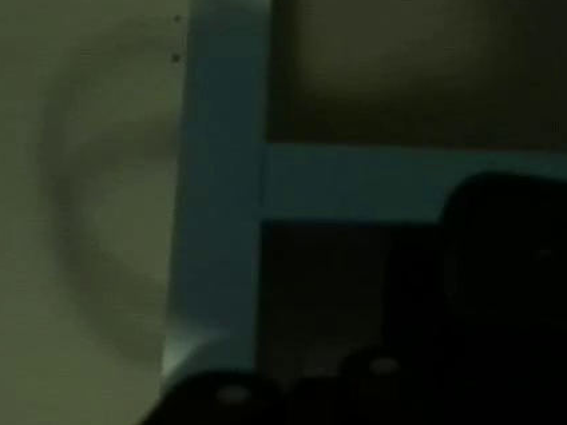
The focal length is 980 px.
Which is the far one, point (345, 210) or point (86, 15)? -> Point (86, 15)
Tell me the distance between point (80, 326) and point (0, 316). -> Approx. 4.1 cm
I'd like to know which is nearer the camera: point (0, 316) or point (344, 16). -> Point (344, 16)
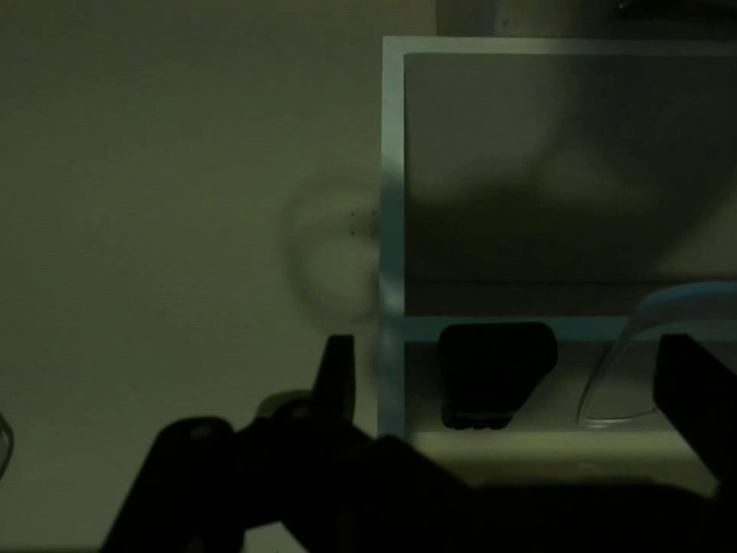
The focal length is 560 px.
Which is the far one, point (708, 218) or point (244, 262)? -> Point (244, 262)
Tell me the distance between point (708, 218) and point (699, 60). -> Approx. 23.9 cm
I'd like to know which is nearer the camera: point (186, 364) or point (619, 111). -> Point (619, 111)
